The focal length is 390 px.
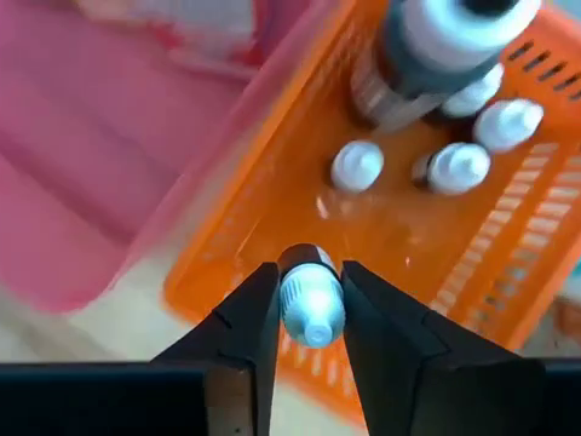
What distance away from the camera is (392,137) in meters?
0.184

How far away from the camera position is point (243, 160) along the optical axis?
12.8 centimetres

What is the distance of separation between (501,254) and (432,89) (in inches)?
3.39

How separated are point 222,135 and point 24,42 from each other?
0.436 ft

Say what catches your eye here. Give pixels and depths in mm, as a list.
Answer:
- orange bin [476,242]: 180 mm
- small white-capped bottle [310,300]: 90 mm

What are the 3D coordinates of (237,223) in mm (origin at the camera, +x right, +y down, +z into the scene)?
(-23, 2, 169)

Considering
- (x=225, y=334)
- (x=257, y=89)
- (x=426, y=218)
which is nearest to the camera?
(x=225, y=334)

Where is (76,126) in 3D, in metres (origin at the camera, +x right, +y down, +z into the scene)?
(-0.102, -0.044, 0.184)

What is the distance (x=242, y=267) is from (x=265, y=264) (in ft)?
0.276

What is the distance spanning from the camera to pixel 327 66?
144 millimetres

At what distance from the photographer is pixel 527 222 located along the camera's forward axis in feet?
0.523

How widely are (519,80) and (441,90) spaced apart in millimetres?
68

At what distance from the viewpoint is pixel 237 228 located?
0.174 m

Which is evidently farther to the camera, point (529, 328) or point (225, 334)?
point (529, 328)

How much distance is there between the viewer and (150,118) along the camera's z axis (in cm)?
18.5

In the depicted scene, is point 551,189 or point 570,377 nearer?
point 570,377

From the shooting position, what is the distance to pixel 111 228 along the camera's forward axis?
18.7 centimetres

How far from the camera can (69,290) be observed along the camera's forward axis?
188 mm
